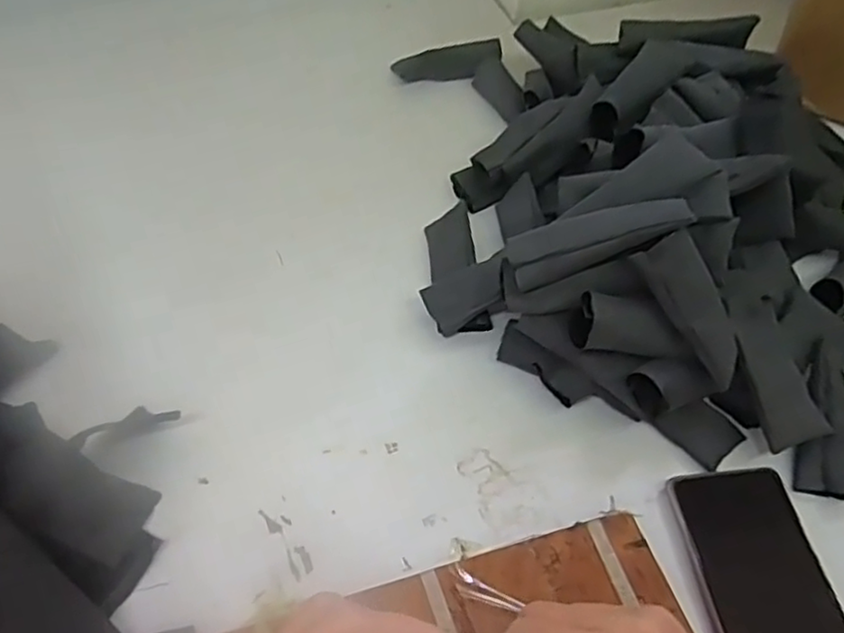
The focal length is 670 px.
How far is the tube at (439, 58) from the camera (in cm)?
64.5
